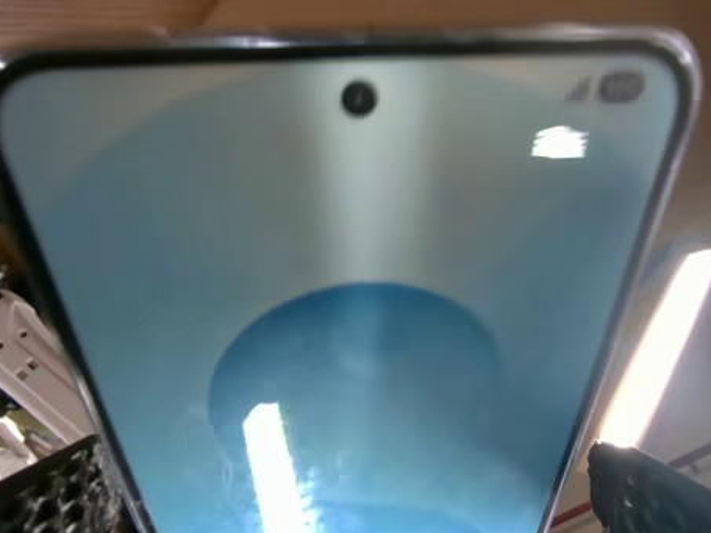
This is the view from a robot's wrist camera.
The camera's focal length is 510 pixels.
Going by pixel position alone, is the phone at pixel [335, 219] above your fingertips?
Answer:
Yes.
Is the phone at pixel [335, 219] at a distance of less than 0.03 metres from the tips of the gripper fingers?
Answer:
No.
